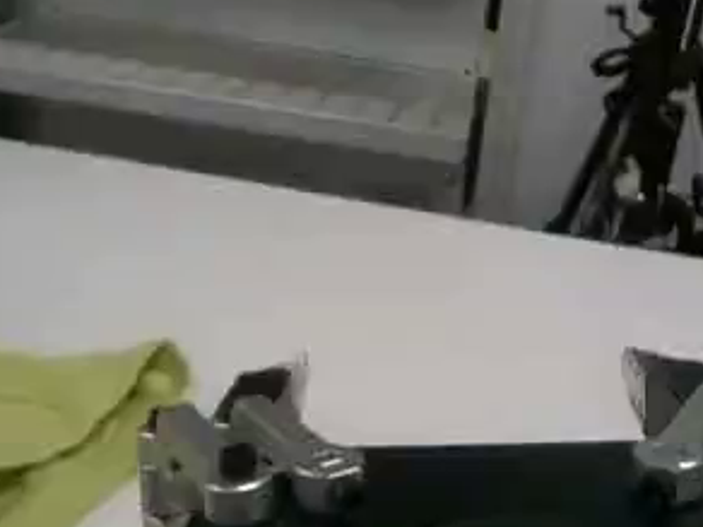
Quick one: depth of the spot at (384,145)? Answer: Approx. 1.08 meters
Does the spot at (456,285) lie farther from the camera than the spot at (559,143)? Answer: No
Along the viewing direction, how far away is the spot at (403,128)? Answer: Approx. 1.07 meters
Guess how far the spot at (210,1) is from the lens. Answer: Approx. 1.47 meters
Checking: how far is the spot at (403,6) from my camera right now? Answer: Approx. 1.37 meters
